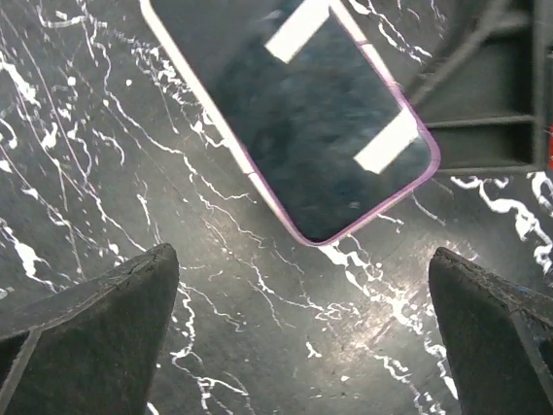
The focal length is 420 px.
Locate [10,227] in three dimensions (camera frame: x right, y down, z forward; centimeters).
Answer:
(-21.6, 1.7, 35.7)

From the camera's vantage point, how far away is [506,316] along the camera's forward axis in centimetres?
8.7

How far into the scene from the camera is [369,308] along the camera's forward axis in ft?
1.157

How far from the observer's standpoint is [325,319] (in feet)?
1.150

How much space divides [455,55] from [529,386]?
0.445ft

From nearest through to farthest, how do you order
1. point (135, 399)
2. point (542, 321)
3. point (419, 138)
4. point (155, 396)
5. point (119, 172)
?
point (542, 321) < point (135, 399) < point (419, 138) < point (155, 396) < point (119, 172)

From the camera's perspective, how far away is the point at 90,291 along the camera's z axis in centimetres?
10.3

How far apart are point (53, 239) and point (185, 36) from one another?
238 millimetres

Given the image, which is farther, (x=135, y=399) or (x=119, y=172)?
(x=119, y=172)

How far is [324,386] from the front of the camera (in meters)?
0.342

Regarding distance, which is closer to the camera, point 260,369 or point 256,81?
point 256,81

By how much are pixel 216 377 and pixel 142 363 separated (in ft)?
0.783

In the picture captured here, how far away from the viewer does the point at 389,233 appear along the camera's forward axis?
36.3 cm

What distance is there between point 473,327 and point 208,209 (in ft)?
0.920

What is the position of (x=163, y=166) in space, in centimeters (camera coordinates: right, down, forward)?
(-9.6, -3.5, 36.8)

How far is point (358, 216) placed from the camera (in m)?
0.181

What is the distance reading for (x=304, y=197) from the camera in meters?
0.185

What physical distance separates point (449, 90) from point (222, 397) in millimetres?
284

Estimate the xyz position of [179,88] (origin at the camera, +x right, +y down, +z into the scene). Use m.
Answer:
(-0.086, -0.106, 0.380)

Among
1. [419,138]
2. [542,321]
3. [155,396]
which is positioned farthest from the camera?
[155,396]

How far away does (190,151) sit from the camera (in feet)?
1.217

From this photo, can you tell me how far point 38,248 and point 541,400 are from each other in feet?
1.215

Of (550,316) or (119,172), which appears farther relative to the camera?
(119,172)
